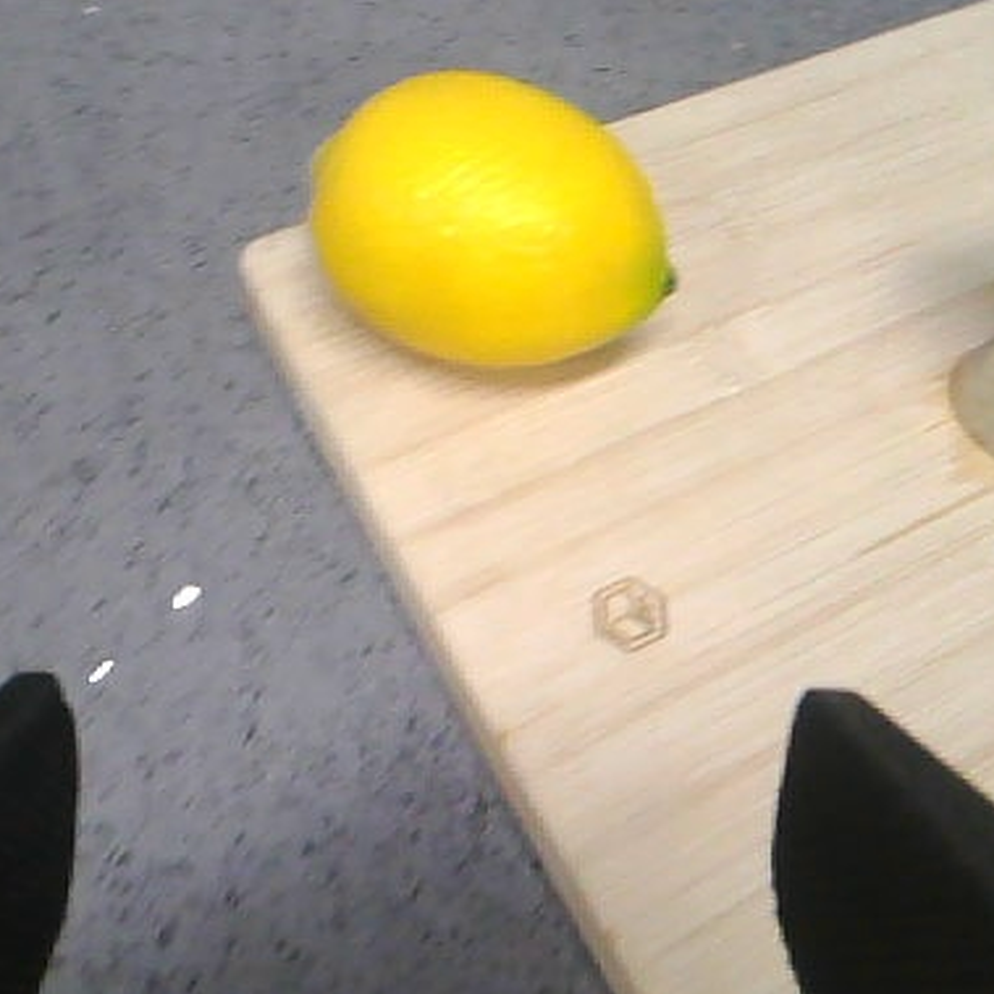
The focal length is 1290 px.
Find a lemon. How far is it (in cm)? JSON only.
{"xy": [486, 226], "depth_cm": 28.1}
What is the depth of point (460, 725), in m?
0.29
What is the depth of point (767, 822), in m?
0.26
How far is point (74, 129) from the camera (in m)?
0.39
